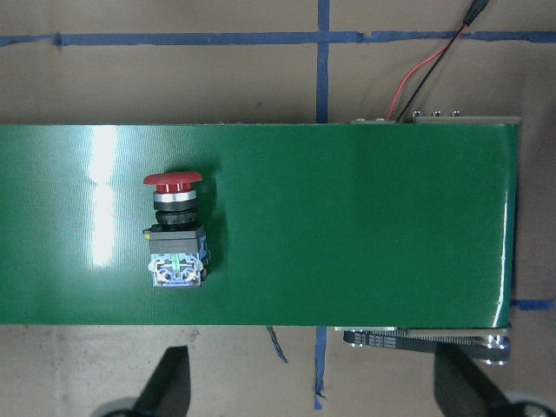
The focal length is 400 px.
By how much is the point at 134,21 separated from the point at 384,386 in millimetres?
406

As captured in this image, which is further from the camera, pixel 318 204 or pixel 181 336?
pixel 181 336

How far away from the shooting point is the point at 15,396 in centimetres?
39.1

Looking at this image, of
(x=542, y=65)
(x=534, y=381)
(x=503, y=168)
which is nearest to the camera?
(x=503, y=168)

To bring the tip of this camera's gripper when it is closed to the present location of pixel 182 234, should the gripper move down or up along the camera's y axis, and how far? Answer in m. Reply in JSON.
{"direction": "up", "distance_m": 0.040}

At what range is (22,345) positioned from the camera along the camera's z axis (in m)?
0.386

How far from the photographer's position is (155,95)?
1.184 ft

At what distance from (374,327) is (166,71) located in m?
0.279

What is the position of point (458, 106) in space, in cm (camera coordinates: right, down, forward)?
(15.8, -9.0, 35.7)

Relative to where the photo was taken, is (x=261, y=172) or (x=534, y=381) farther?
(x=534, y=381)

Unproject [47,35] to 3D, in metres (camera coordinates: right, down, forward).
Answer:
(-0.207, -0.154, 0.357)

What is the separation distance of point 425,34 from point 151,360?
15.34 inches

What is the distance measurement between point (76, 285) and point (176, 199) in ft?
0.355

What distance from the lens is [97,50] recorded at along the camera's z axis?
358 mm

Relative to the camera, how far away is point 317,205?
0.982 ft

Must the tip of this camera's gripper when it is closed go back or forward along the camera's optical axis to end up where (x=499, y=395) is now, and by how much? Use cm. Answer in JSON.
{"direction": "back", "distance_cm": 4.9}

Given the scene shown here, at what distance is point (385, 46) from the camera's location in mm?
353

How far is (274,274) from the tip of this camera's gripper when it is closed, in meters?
0.145

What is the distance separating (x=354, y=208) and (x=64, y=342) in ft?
0.996

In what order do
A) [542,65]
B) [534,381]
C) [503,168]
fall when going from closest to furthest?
[503,168] < [542,65] < [534,381]

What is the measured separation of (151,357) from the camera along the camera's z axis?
386mm

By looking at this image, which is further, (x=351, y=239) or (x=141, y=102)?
(x=141, y=102)

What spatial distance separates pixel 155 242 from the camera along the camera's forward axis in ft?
0.920

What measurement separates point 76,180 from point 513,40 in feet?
1.249

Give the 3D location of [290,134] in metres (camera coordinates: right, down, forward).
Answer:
(0.008, -0.054, 0.294)

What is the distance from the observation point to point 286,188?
298mm

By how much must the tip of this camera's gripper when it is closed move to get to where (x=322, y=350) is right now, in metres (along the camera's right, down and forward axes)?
(0.029, 0.077, 0.223)
